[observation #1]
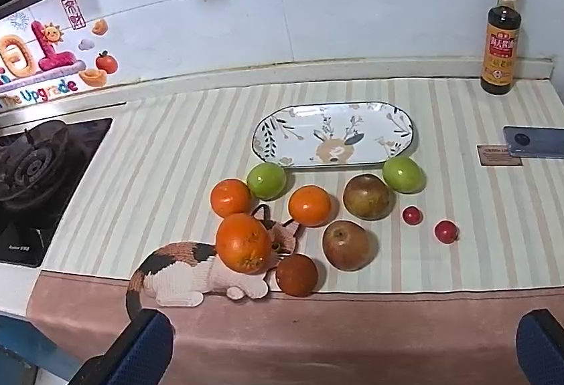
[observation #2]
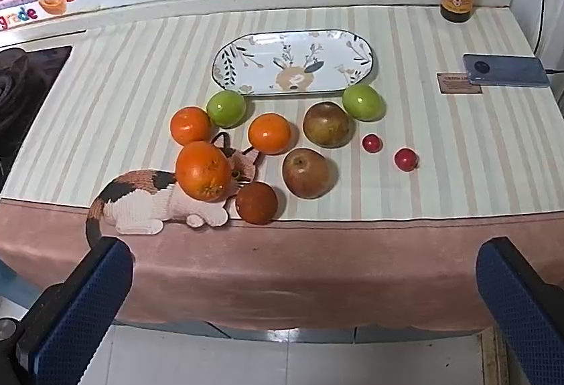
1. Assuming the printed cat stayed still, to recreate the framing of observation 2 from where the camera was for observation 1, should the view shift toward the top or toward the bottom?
Toward the bottom
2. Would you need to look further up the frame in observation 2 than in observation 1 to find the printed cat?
Yes
